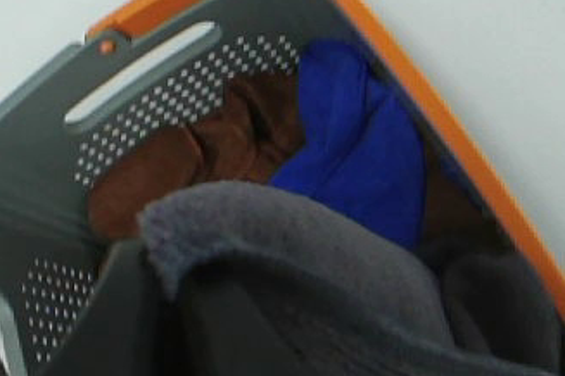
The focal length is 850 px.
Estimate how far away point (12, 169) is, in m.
0.53
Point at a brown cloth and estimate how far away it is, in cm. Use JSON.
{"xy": [239, 144], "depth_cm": 56.2}
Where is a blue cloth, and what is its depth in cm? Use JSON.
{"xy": [358, 164], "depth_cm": 51.2}
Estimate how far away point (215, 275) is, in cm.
10.4
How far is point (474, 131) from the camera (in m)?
0.56
